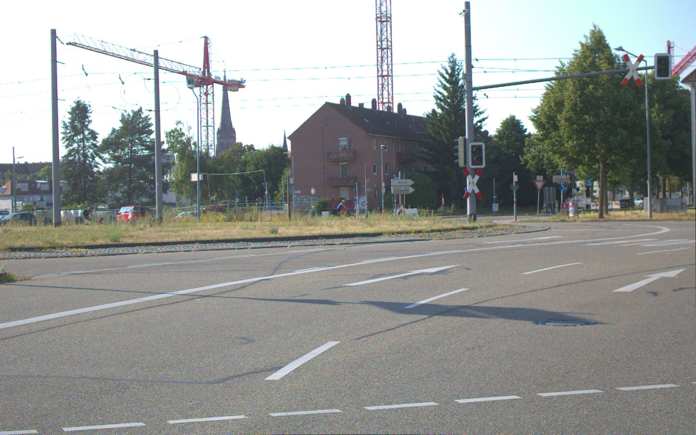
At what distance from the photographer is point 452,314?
15.5 metres

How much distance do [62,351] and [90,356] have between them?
0.45 metres

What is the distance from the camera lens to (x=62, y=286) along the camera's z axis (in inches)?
789

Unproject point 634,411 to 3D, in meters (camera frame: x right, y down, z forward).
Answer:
(2.04, 1.40, 8.78)

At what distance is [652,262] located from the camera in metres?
24.1

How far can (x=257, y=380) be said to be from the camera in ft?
33.6

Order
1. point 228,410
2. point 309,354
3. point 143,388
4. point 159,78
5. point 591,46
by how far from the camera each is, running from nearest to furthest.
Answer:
point 228,410 < point 143,388 < point 309,354 < point 159,78 < point 591,46

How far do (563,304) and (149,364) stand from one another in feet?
23.7

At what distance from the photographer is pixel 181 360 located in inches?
451

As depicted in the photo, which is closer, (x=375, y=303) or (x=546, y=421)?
(x=546, y=421)

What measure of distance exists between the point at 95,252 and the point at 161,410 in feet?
70.1

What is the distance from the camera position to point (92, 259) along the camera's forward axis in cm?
2782

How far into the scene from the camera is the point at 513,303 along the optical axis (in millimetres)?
16881

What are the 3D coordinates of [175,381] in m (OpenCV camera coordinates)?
(-1.40, 1.37, 10.23)

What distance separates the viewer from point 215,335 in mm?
13527

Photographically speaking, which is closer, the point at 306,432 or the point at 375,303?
the point at 306,432

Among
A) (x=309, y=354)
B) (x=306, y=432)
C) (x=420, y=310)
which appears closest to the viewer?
(x=306, y=432)

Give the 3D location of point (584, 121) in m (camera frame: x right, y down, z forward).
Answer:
(14.83, -5.66, 77.12)

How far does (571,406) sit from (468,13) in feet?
134

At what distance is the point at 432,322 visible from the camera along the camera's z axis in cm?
1463

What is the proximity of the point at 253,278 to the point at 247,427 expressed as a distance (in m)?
13.9

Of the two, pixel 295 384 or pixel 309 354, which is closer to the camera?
pixel 295 384

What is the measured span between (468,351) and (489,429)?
13.0ft
